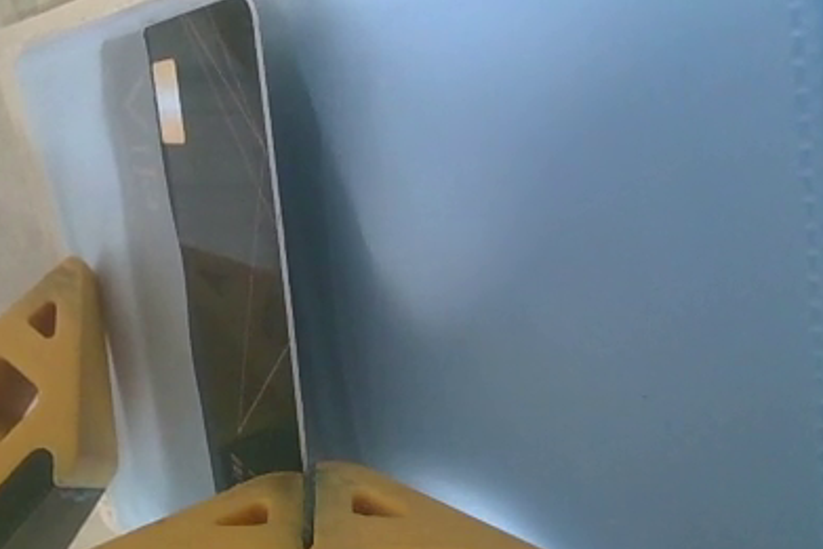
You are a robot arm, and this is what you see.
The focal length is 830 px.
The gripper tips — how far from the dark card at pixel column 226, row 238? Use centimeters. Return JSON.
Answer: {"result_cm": 3.7}
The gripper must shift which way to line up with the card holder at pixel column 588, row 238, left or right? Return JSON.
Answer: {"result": "right"}
